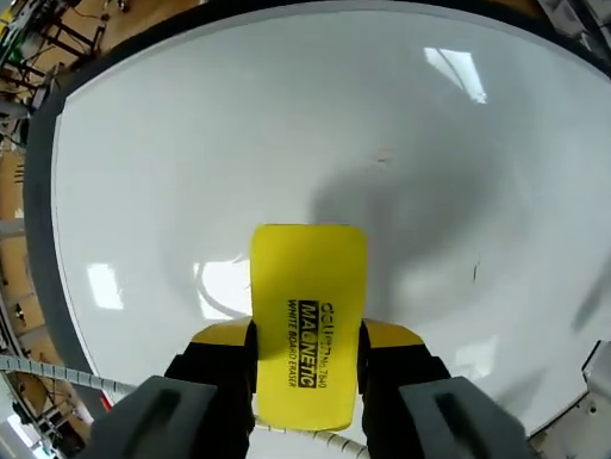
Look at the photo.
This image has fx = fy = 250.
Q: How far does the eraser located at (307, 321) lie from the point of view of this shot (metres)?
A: Around 0.092 m
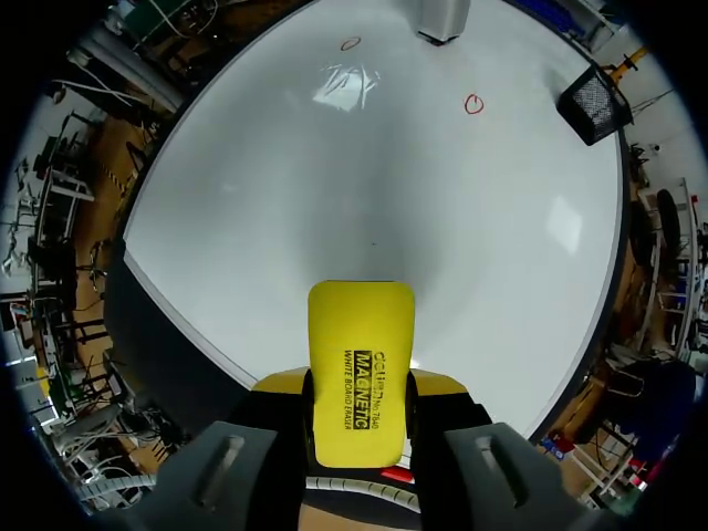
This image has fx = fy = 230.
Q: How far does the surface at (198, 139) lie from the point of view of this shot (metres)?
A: Around 0.189 m
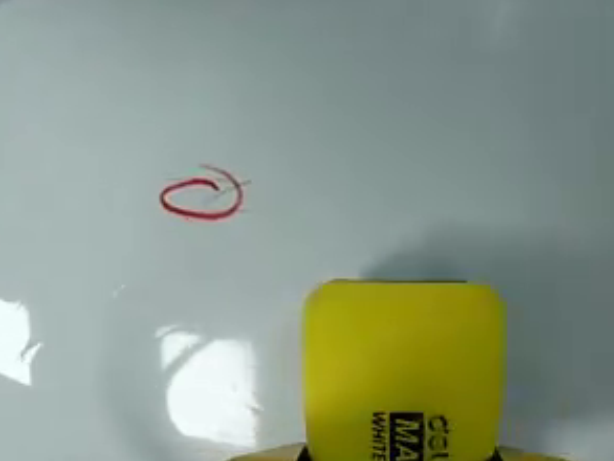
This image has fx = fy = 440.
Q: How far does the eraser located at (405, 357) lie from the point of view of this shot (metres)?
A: Around 0.090 m
